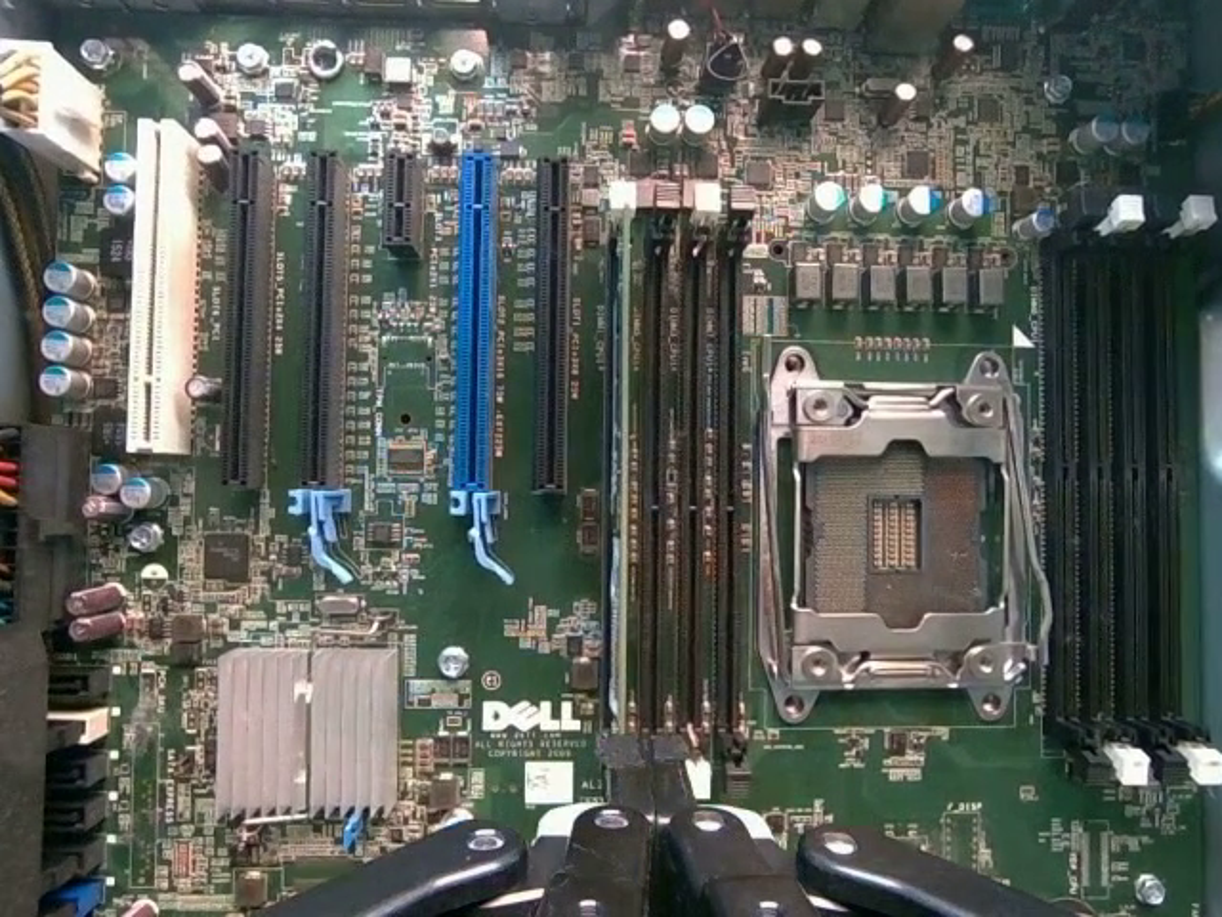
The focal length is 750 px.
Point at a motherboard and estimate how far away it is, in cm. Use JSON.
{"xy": [707, 377], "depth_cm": 20.9}
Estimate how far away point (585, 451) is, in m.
0.210
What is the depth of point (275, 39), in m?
0.210
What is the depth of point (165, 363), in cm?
19.3
